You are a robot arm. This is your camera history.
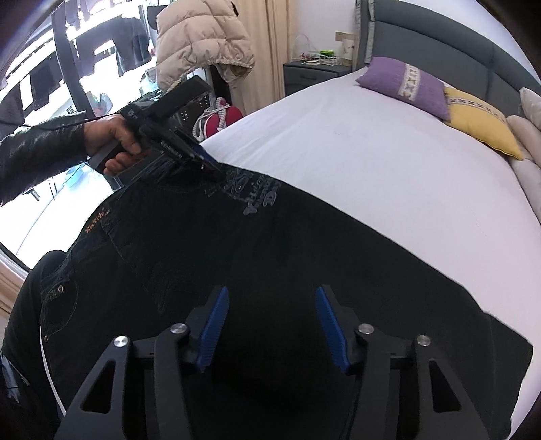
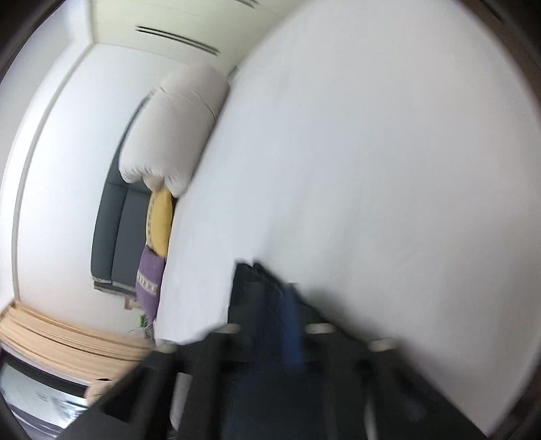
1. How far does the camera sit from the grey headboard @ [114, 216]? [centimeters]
approx. 151.0 cm
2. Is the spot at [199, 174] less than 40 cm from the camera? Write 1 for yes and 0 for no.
0
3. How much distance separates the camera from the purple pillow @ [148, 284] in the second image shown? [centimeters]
approx. 107.4 cm
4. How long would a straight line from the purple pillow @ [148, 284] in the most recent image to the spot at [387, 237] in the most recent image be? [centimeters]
approx. 128.4 cm
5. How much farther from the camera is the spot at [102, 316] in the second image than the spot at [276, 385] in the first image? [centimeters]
138.3 cm
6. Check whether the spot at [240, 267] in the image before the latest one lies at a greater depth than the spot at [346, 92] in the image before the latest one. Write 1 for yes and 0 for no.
0
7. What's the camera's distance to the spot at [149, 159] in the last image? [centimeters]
approx. 69.5 cm
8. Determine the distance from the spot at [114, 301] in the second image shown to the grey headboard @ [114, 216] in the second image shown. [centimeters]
approx. 86.8 cm
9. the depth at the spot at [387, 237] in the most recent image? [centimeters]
approx. 12.4 cm
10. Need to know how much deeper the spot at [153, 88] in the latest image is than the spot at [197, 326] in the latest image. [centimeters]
approx. 117.7 cm
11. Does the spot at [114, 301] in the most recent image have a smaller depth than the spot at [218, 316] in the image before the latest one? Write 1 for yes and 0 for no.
0
